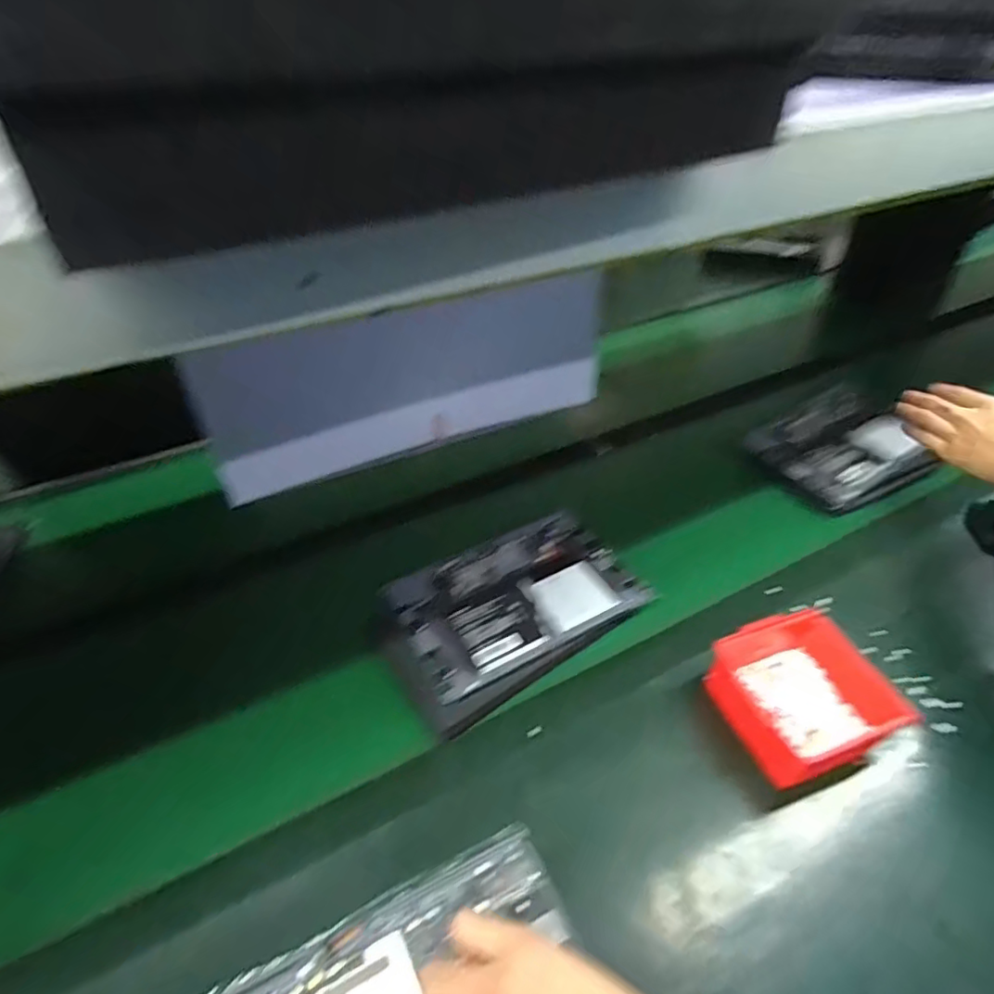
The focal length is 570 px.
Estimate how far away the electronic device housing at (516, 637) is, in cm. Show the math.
Edge pixels: (406, 692), (612, 550)
Physical span ~ 27.7 cm
Span in the image = sqrt((612 - 406)**2 + (692 - 550)**2) = 250 px
Distance from the camera = focal length * physical span / span in the image = 570 * 27.7 / 250 = 63.2 cm
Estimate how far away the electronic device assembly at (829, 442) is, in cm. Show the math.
Edge pixels: (744, 443), (939, 464)
Physical span ~ 28.2 cm
Span in the image = sqrt((939 - 744)**2 + (464 - 443)**2) = 196 px
Distance from the camera = focal length * physical span / span in the image = 570 * 28.2 / 196 = 82.0 cm
